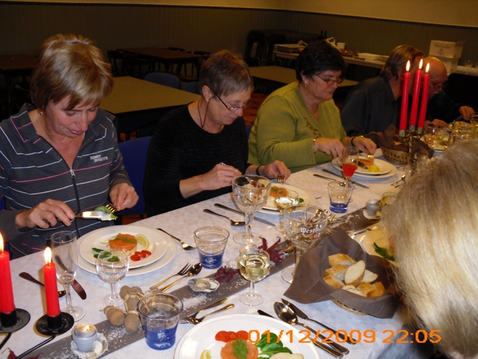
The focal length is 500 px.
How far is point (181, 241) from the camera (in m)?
1.39
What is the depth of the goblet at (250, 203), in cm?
140.3
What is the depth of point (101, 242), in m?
1.29
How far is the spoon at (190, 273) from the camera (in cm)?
120.9
